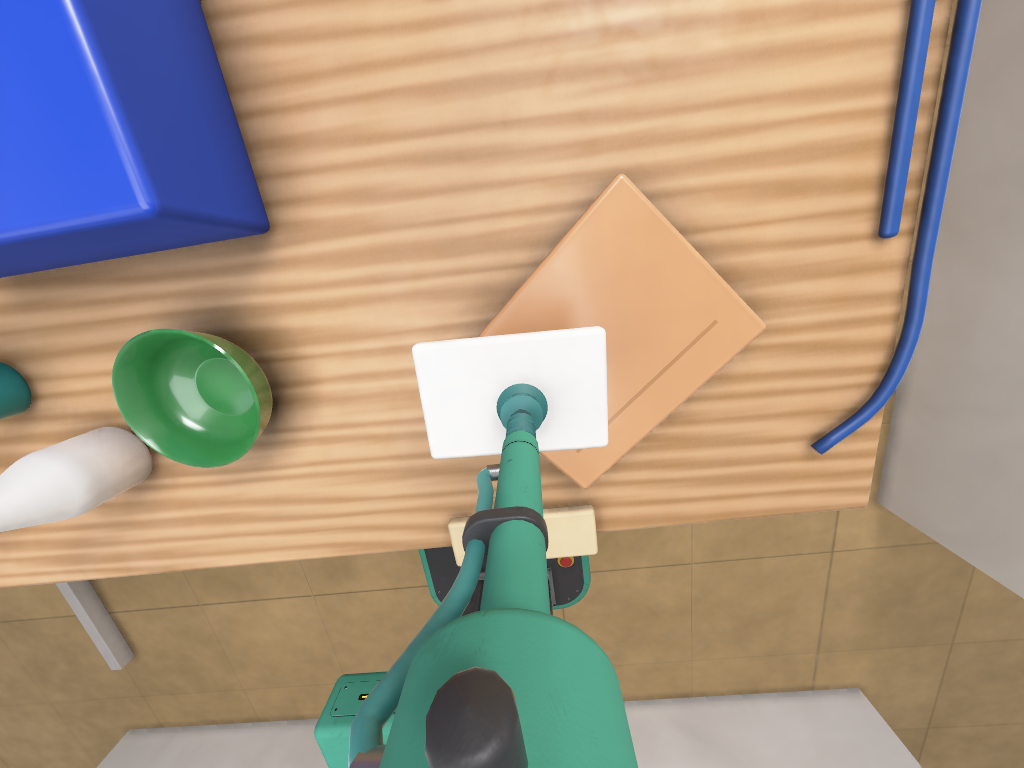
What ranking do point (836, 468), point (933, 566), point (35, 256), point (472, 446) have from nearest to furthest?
point (472, 446) → point (35, 256) → point (836, 468) → point (933, 566)

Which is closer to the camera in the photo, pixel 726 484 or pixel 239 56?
pixel 239 56

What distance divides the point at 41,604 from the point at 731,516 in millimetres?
2640

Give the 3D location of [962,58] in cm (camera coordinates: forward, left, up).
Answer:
(25.8, -32.2, 23.3)

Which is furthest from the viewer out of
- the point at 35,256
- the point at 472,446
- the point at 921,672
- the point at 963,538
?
the point at 921,672

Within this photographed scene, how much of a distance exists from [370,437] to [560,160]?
31.5 centimetres

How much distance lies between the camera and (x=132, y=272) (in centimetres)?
33.5

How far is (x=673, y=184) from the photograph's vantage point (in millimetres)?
297

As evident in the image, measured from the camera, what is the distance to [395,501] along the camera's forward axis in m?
0.399

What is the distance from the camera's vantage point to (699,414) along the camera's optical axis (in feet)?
1.168

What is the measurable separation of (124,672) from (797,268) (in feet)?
9.184

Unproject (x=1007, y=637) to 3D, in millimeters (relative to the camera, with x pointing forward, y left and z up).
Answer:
(1401, -1927, -986)

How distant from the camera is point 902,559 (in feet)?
4.303

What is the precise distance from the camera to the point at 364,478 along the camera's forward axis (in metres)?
0.392

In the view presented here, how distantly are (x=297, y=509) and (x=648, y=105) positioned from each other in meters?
0.517

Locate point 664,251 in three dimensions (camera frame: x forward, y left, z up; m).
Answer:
(0.289, -0.122, 0.106)

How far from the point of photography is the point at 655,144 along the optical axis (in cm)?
28.9

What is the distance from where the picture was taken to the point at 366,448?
381mm

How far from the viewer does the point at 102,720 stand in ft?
5.745

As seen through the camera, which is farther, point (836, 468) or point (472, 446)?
point (836, 468)

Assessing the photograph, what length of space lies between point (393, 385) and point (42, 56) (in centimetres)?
27.7

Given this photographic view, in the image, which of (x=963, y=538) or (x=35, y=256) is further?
(x=963, y=538)
